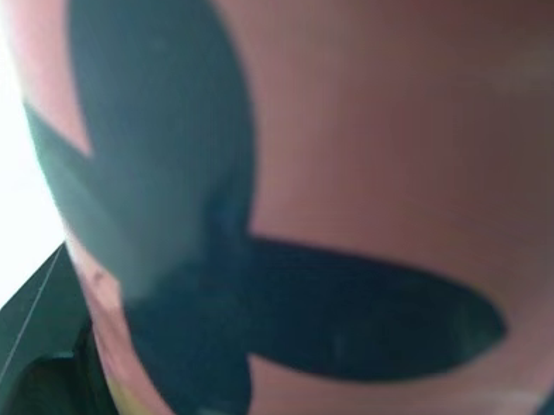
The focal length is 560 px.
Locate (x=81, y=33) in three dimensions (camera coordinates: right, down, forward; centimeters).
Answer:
(-1.6, -1.5, 4.5)

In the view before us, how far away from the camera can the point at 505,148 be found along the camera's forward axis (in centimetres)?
4.3

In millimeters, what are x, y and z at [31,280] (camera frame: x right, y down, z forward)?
(-31, 9, 69)

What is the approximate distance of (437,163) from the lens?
4.4 cm

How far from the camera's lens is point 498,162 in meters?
0.044

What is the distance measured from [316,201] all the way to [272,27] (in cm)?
1.5

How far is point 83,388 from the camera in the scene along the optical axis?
2.53 inches

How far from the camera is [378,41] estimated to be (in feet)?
0.129

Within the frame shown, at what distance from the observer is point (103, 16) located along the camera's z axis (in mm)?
43

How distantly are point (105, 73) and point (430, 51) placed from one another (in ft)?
0.087

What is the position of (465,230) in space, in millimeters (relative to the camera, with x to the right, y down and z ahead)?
(16, 2, 48)

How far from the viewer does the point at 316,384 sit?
5.8cm

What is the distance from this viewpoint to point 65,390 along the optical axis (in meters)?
0.063

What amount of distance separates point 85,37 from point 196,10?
0.43 inches

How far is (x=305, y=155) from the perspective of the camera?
4.5 centimetres
